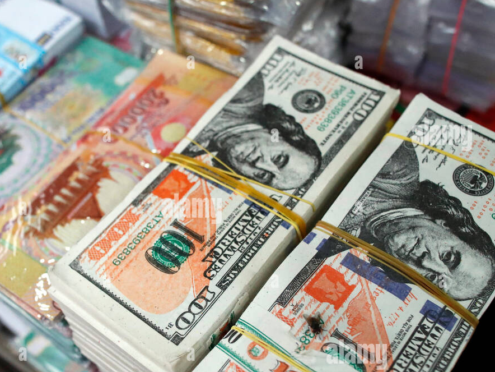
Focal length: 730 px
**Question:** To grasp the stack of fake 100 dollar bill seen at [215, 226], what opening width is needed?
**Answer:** 6.2 cm.

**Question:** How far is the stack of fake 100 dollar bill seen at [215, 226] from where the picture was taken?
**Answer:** 28.8 cm.

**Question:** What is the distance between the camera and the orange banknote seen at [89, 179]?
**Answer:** 33.0 cm.

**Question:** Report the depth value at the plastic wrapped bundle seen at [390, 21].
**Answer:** 36.0 cm.

